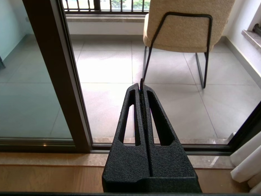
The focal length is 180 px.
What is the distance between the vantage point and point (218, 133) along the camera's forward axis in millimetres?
1322

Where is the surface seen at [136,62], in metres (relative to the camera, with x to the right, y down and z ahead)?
(0.060, -0.385, 1.957)

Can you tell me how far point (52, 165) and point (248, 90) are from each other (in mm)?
1740

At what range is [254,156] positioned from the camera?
847 mm

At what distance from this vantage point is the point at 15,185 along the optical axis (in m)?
0.994

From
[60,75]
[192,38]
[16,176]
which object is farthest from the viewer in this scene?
[192,38]

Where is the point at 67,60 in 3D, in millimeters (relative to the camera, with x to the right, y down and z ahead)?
(-242, -146, 686)

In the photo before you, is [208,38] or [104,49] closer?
[208,38]

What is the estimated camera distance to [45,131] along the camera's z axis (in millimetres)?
1052

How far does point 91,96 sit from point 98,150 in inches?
21.64

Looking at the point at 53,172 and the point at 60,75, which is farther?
the point at 53,172

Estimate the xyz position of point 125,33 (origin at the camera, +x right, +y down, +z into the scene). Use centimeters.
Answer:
(-6.4, -79.8, 224.9)

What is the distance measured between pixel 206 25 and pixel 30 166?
149.0 centimetres

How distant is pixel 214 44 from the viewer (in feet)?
4.588

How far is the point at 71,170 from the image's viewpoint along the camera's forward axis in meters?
1.054

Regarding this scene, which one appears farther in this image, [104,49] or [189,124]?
[104,49]

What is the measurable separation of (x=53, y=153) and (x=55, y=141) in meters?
0.080

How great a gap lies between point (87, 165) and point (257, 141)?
912 millimetres

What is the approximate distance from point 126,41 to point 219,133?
5.062ft

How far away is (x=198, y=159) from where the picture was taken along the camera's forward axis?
1.127m

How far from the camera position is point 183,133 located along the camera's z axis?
131.6 centimetres

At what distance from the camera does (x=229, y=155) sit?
3.746 feet

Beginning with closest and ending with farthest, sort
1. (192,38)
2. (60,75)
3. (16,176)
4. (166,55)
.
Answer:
(60,75) → (16,176) → (192,38) → (166,55)
